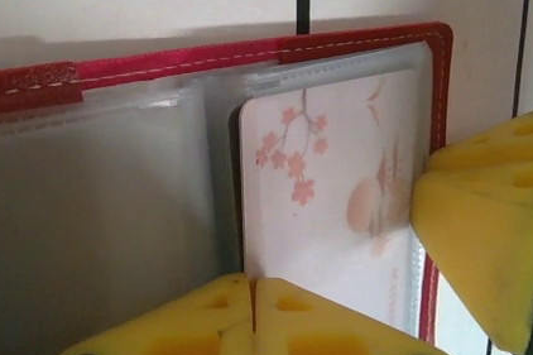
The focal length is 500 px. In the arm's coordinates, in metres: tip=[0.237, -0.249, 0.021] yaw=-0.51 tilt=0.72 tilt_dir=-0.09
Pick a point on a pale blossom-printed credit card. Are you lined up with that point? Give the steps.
Pale blossom-printed credit card: at (327, 156)
Where the gripper would land, going straight down: (224, 285)
Error right in the picture: about 0.023 m
Error up in the picture: about 0.024 m
Picture right, in the arm's axes = (cos(yaw), sin(yaw)) = (cos(-0.51), sin(-0.51)) = (0.873, -0.488)
Picture up, in the arm's axes = (-sin(yaw), cos(yaw)) = (0.488, 0.873)
Move = error right * picture right + error up * picture up = 0.023 * (0.873, -0.488) + 0.024 * (0.488, 0.873) = (0.032, 0.010) m
New position = tip + move = (0.237, -0.249) + (0.032, 0.010) = (0.269, -0.239) m
Distance to move = sqrt(0.032^2 + 0.010^2) = 0.034 m
Lined up (within 0.02 m)? 0.034 >= 0.02, so no
